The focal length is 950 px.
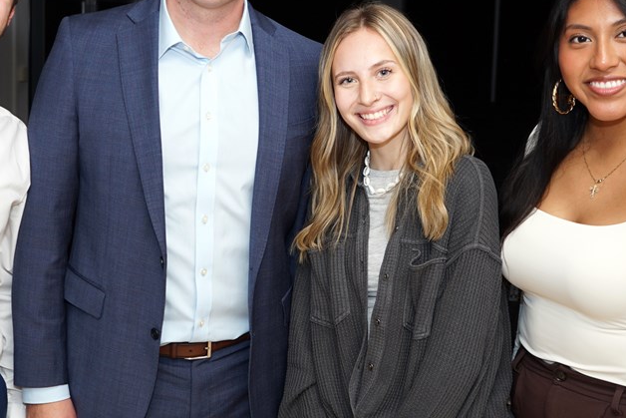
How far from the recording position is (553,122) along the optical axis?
1949 mm

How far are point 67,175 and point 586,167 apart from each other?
1009 mm

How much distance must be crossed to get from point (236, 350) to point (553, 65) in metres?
0.87

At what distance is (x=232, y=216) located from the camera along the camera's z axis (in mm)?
1931

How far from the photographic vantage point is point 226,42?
198 cm

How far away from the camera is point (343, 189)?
1898mm

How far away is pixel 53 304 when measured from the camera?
6.11 ft

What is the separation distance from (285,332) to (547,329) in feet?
1.81

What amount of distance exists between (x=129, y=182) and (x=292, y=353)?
0.47m

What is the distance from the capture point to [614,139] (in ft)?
5.93

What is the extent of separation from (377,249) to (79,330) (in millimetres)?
624

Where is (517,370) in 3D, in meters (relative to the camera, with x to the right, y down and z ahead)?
(0.40, 0.32, 1.89)

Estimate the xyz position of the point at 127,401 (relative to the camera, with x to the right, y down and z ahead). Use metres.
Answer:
(-0.37, 0.38, 1.87)

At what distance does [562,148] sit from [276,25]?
2.29ft

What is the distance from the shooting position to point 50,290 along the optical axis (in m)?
1.85

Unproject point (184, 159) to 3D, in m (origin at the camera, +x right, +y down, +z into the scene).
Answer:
(-0.26, -0.10, 1.90)

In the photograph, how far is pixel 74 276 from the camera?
6.23 ft

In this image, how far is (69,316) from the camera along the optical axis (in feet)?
6.33
